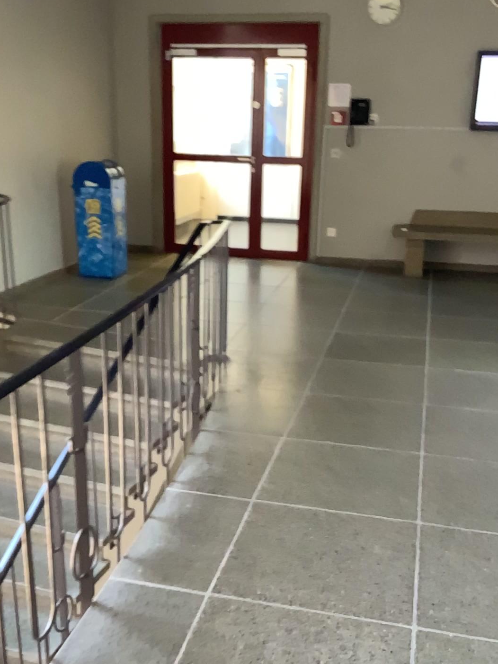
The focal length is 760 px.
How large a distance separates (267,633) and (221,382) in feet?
7.82

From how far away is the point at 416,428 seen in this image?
3971 mm

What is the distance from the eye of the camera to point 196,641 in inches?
91.8

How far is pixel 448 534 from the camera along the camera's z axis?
2.96 meters

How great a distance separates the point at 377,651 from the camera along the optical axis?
7.54 feet

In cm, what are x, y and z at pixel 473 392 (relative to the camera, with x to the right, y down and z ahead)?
(133, 36, 451)

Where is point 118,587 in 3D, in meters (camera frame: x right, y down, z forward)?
(-0.45, 0.88, 2.59)

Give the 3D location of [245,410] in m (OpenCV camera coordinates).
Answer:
(-0.02, 0.43, 4.20)

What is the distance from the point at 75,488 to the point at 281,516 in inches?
34.6

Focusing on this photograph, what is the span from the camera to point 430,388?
4.55 metres

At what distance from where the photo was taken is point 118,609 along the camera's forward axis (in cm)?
248

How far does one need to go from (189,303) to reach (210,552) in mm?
1561

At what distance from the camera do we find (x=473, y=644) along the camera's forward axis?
2331mm

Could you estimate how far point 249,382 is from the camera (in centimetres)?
465

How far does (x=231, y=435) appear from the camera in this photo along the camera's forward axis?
3.86m
